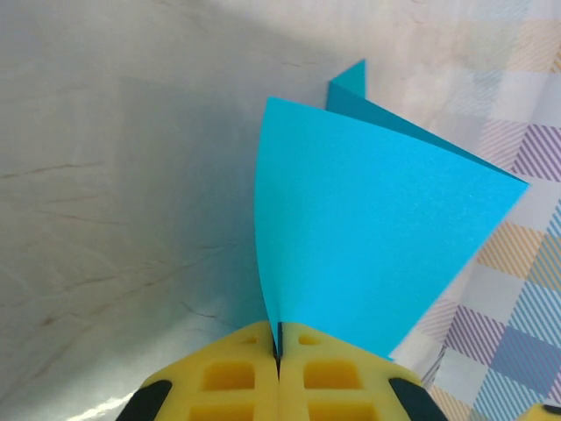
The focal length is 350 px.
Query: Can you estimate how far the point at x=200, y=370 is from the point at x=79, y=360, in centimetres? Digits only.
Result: 3.4
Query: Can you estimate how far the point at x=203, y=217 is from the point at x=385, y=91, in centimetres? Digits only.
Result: 10.2
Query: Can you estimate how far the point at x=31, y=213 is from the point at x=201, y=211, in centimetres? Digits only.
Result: 3.9
